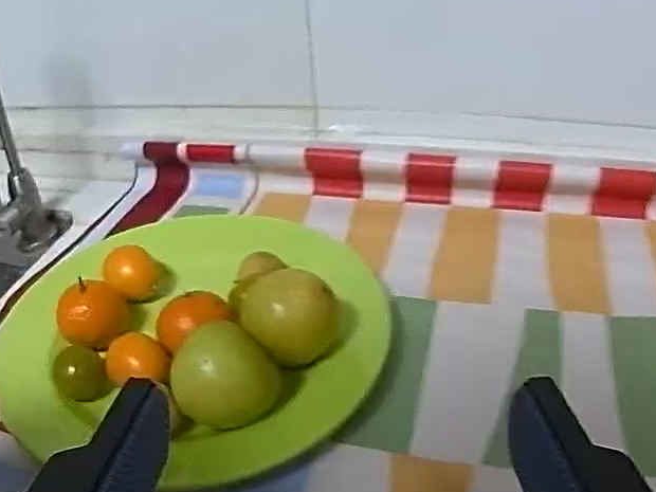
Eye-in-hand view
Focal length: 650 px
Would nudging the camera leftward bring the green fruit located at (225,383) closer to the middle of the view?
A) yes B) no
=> A)
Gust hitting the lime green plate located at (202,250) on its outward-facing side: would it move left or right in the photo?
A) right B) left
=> A)
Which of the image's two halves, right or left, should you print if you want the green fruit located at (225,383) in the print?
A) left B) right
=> A)
